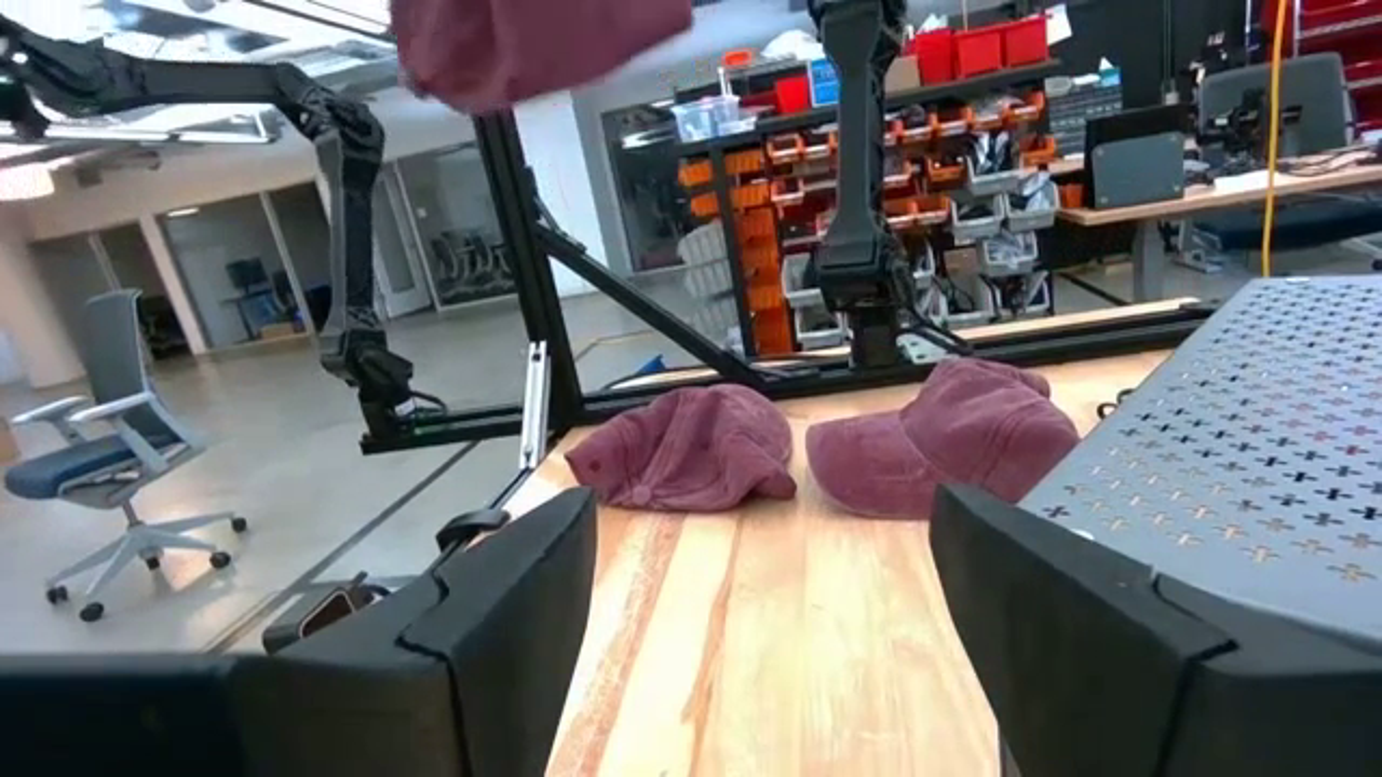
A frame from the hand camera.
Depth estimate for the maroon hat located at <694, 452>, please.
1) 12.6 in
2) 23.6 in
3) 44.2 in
2)

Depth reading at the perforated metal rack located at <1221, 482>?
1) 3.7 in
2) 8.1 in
2)

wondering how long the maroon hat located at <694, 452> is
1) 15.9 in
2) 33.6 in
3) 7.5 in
3)

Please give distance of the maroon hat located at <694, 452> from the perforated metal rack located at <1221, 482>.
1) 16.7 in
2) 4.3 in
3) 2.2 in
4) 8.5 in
1)

